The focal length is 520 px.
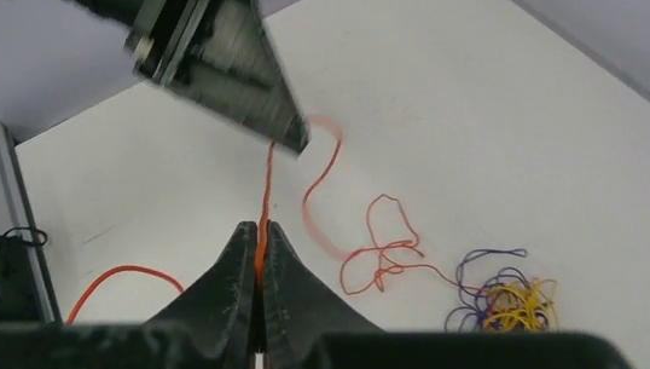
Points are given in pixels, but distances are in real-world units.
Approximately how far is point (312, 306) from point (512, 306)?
0.491 meters

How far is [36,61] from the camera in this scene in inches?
27.08

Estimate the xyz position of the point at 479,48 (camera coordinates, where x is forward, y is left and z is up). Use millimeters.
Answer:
(711, -201, 179)

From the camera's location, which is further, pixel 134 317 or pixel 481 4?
pixel 481 4

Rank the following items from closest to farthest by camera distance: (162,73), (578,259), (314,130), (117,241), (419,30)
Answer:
(162,73), (578,259), (117,241), (314,130), (419,30)

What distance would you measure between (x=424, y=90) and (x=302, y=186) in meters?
0.205

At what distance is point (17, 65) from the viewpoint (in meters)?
0.676

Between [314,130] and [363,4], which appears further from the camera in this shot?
[363,4]

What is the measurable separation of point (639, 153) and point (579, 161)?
0.207ft

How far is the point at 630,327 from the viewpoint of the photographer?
20.34 inches

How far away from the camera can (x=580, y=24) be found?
697 millimetres

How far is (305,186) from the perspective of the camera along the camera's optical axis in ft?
2.043

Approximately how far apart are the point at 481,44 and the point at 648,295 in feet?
1.172

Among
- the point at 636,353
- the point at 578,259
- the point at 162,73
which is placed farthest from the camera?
the point at 578,259

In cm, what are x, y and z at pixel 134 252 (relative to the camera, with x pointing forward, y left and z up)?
(59.6, 22.5, -8.0)

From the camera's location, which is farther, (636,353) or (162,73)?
(636,353)

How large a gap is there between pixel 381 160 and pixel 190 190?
9.26 inches

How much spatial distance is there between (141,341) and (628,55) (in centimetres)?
74.6

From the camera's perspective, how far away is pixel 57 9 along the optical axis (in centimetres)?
65.3

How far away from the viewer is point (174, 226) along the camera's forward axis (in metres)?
0.608

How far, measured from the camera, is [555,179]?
60.2 cm

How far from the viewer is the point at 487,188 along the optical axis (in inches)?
23.70

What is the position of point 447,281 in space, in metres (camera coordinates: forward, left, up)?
(0.551, -0.122, -0.098)
